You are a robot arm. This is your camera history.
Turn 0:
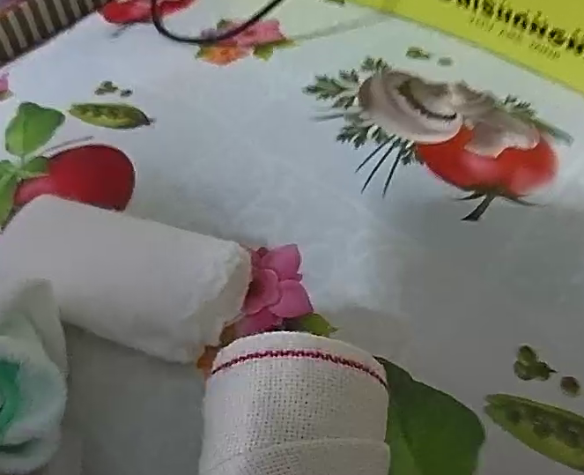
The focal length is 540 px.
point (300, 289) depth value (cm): 18.9
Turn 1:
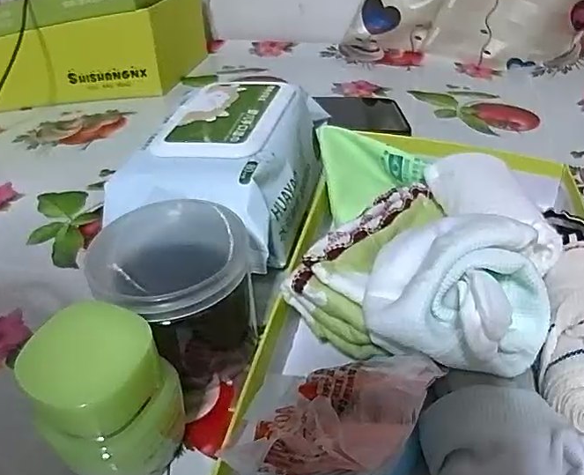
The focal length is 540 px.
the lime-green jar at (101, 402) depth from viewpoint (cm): 15.9
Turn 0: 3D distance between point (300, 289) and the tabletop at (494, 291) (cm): 6.9
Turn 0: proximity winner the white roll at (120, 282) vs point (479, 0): white roll at (120, 282)
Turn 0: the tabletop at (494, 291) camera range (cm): 18.3
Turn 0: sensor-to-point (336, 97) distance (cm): 25.5
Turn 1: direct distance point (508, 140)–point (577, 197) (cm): 14.9
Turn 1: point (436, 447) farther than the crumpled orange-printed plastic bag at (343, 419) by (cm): 2.5
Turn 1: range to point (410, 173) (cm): 31.4
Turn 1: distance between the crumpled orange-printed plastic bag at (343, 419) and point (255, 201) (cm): 14.0
